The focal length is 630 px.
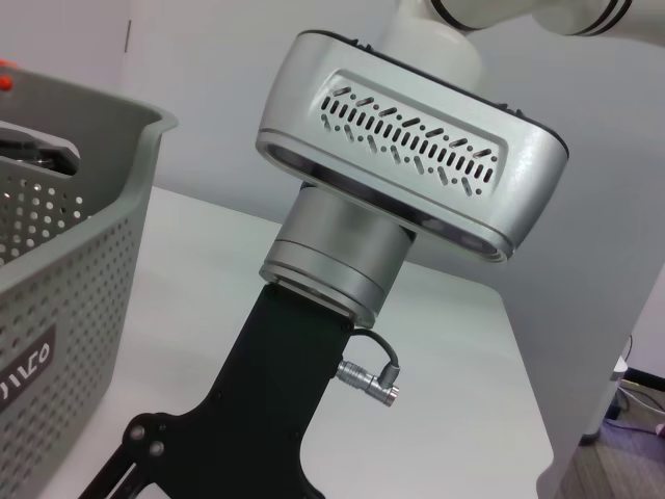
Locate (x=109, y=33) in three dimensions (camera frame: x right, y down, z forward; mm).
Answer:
(-291, -297, 862)

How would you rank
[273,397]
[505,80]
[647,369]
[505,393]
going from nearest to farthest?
[273,397]
[505,393]
[505,80]
[647,369]

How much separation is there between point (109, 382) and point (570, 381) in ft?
2.44

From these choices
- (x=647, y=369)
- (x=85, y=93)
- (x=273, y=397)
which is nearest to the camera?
(x=273, y=397)

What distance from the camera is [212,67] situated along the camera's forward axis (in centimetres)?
88.1

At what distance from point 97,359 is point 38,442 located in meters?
0.07

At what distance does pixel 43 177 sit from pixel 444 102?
12.27 inches

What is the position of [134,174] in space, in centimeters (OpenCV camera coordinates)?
(-10.4, -4.3, 34.6)

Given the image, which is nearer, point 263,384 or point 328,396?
point 263,384

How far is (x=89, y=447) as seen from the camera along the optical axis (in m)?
0.40

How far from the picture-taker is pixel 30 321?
0.27m

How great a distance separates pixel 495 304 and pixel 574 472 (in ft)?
4.75

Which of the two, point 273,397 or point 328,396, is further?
point 328,396

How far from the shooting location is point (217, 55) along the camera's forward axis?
2.869 feet

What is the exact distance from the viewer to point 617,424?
7.801ft

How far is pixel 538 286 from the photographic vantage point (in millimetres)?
917

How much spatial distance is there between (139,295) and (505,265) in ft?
1.75

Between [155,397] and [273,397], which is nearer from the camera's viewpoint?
[273,397]

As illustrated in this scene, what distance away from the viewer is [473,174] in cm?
23.3

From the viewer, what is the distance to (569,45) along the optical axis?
81.1cm

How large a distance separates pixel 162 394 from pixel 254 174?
0.51m

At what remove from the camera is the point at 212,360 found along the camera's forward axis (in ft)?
1.73

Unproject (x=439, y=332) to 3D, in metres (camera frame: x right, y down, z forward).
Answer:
(0.125, 0.087, 0.701)
